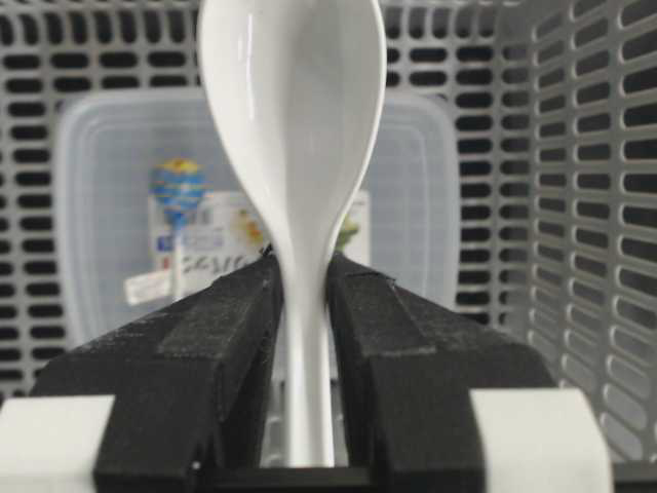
camera depth of the spot at x=81, y=338: 358 millimeters
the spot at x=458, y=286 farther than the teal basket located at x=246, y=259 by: teal basket not found
the spot at x=429, y=46 distance from the spot at x=487, y=304: 178 millimeters
